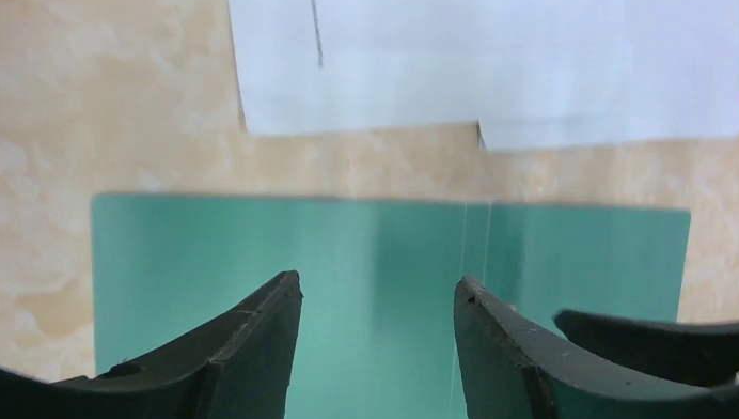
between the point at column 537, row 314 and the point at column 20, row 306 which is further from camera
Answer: the point at column 537, row 314
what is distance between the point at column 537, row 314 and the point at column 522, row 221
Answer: 7.9 cm
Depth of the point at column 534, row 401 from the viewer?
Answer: 7.1 cm
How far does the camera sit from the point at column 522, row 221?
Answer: 35.3 cm
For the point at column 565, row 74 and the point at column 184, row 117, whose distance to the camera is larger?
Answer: the point at column 565, row 74
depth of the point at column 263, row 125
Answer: 27.2 cm
